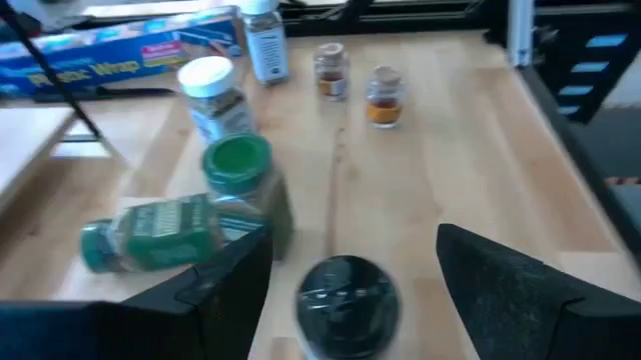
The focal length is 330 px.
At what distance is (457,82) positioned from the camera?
0.414 metres

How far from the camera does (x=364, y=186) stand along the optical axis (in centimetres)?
31.6

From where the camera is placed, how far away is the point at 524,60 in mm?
428

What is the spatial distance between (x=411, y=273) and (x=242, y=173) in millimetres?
154

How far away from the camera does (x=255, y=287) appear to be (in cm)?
8.7

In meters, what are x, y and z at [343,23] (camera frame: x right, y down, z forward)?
(0.032, -0.251, 0.508)

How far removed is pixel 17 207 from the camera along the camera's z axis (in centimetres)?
32.9

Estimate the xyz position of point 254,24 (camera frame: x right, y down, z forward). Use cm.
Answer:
(-7.9, -18.5, 37.6)

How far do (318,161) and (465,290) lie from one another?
263 mm

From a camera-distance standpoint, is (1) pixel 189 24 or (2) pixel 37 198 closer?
(2) pixel 37 198

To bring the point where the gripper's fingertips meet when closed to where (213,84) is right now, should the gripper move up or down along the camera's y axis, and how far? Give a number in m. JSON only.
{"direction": "up", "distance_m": 0.099}

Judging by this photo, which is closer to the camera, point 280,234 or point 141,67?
point 280,234

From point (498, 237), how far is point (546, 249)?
3.6cm

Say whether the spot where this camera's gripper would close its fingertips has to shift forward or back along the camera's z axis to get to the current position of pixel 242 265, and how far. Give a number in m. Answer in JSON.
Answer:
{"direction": "back", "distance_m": 0.032}

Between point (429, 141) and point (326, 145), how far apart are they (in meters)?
0.111

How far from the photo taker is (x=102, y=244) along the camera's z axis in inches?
9.67

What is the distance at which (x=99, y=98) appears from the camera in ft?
1.463

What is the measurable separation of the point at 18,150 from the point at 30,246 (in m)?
0.099

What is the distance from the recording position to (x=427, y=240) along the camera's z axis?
0.899 ft

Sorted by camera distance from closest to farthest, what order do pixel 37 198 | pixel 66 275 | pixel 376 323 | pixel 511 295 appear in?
1. pixel 511 295
2. pixel 376 323
3. pixel 66 275
4. pixel 37 198

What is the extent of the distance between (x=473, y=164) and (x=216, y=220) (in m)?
0.249

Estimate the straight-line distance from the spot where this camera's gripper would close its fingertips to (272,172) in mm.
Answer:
111

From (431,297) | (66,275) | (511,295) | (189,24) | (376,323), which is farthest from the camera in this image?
(189,24)

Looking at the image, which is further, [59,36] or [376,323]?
[59,36]

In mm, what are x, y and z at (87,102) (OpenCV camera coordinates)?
(-326, -111, 444)

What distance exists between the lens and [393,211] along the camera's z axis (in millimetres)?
295

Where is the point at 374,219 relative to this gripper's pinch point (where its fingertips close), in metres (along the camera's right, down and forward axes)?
(0.036, 0.014, 0.182)
